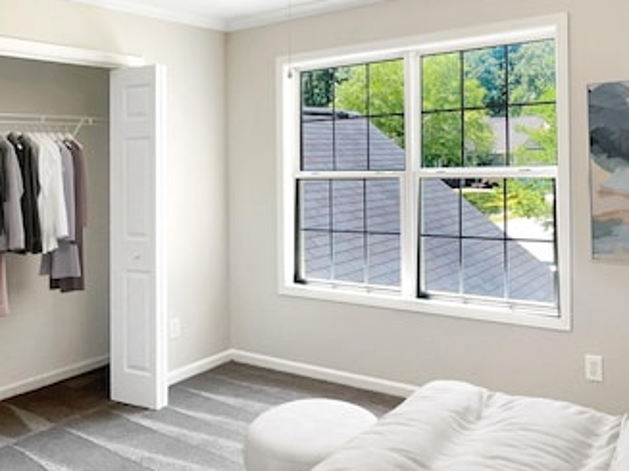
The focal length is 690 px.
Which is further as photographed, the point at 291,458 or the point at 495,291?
the point at 495,291

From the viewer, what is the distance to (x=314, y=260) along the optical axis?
5034mm

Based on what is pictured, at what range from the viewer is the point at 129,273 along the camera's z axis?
4.56m

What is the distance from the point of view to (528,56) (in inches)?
153

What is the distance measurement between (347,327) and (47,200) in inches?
79.0

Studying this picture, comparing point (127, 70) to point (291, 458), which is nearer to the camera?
point (291, 458)

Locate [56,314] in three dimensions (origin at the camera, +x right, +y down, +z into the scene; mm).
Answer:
(-1798, 573, 5067)

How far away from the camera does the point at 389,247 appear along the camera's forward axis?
459 centimetres

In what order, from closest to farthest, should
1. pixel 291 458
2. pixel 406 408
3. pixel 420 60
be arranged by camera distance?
1. pixel 406 408
2. pixel 291 458
3. pixel 420 60

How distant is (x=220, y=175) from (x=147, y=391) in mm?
1745

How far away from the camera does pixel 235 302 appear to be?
5391mm

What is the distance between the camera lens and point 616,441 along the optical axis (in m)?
2.03

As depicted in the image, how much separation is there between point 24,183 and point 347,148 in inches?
78.8

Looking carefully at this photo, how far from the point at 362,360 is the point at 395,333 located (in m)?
0.34

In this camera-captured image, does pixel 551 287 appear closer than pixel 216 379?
Yes

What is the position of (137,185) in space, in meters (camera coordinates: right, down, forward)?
(-1.09, -0.30, 4.52)

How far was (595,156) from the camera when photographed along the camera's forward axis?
3.49 metres

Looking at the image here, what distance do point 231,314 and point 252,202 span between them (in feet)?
2.91

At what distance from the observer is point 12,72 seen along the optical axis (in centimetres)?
480

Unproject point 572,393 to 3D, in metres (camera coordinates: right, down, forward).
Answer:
(1.41, 0.86, 3.61)

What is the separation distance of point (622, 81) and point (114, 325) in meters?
3.38

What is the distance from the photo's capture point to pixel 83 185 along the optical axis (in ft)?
15.1

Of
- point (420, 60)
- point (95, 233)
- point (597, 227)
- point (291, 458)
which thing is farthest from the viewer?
point (95, 233)
